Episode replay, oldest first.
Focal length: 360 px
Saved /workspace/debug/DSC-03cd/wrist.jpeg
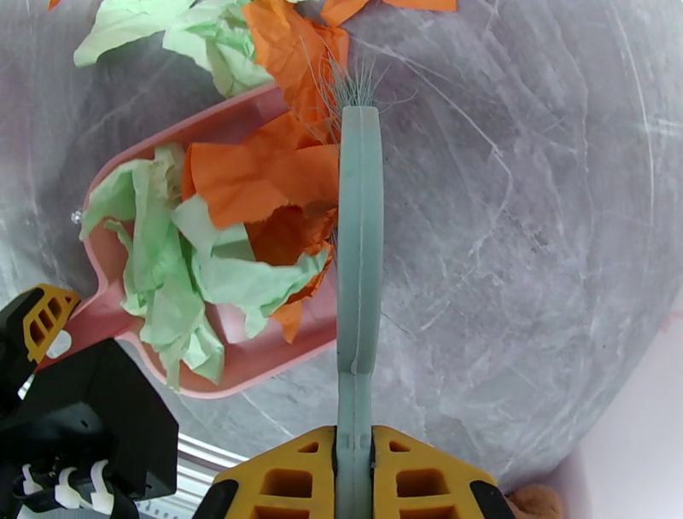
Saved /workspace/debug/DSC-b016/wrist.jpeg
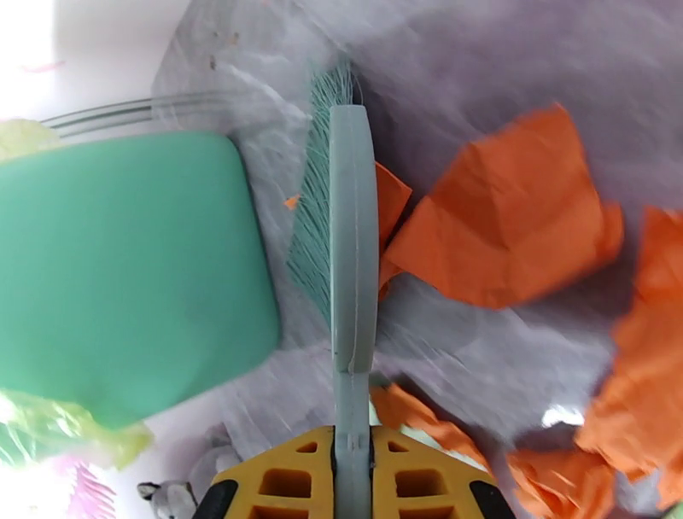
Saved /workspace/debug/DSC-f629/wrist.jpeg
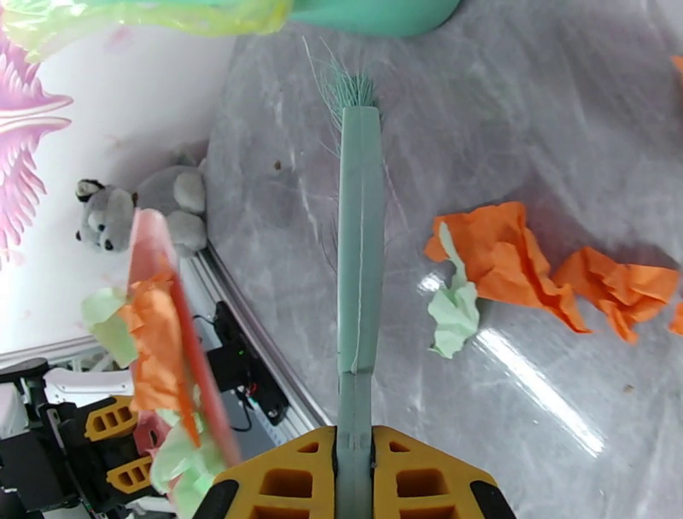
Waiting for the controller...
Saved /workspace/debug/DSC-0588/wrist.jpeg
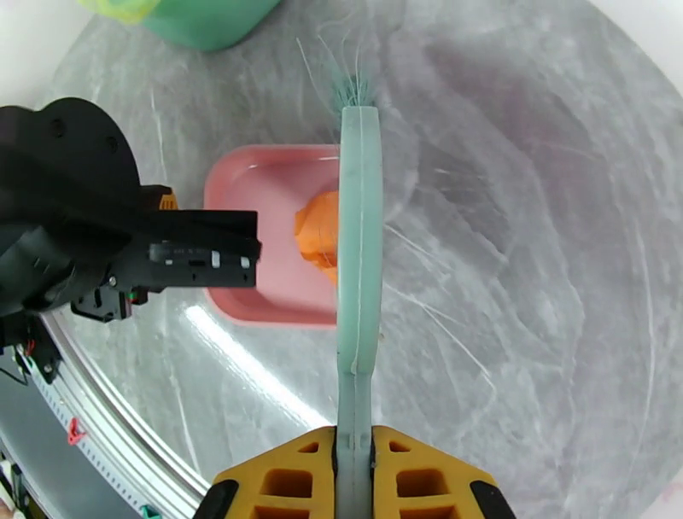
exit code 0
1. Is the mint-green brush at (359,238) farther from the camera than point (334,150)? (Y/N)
N
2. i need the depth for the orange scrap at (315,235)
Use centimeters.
27.5 centimetres
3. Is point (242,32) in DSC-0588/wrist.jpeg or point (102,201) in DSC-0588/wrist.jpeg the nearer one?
Point (102,201) in DSC-0588/wrist.jpeg
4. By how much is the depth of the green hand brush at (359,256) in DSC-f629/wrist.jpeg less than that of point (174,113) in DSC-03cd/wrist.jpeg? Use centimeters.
8.7 centimetres
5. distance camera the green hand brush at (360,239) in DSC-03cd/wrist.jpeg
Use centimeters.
7.4 centimetres
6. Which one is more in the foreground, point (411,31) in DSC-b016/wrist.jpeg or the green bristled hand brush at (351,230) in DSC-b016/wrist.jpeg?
The green bristled hand brush at (351,230) in DSC-b016/wrist.jpeg
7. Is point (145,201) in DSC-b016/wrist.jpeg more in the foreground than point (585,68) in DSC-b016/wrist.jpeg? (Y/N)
N
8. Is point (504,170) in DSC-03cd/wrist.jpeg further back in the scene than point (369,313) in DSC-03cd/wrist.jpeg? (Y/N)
Y
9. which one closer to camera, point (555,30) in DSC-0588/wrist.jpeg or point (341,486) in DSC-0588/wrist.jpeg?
Point (341,486) in DSC-0588/wrist.jpeg
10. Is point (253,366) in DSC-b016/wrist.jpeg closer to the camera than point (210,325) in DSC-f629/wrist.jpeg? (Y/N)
Y
